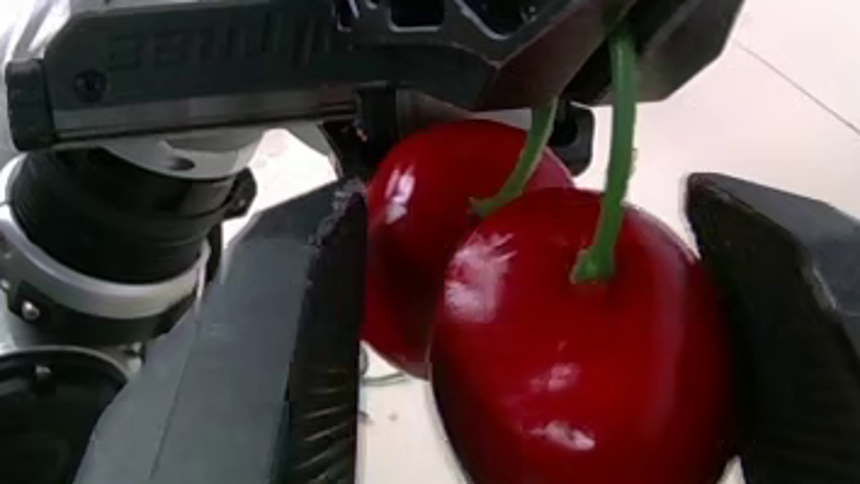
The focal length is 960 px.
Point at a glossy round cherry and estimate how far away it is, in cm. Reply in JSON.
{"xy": [581, 395], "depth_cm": 7.7}
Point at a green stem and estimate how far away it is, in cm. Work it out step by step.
Position in the image: (598, 261)
Edges: (592, 281), (632, 41)
Span in the image = sqrt((632 - 592)^2 + (281 - 41)^2) = 243 px
Real span: about 2.0 cm
Distance from the camera = focal length * real span / span in the image = 960 * 2.0 / 243 = 7.9 cm
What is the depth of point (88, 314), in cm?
27.1
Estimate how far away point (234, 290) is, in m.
0.070
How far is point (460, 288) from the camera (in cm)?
8.7
